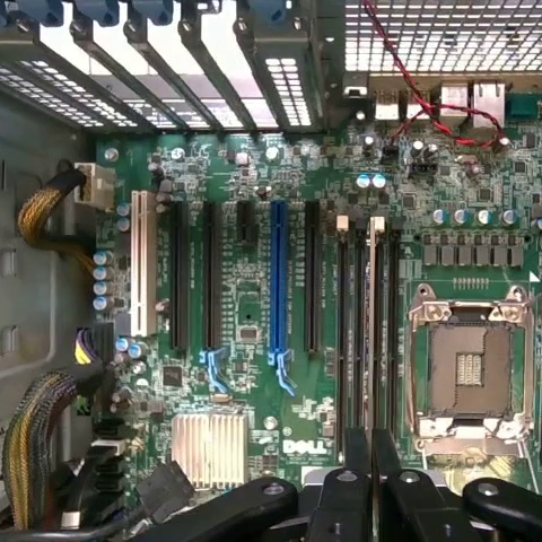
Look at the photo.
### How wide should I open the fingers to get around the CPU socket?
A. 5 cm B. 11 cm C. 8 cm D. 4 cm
C

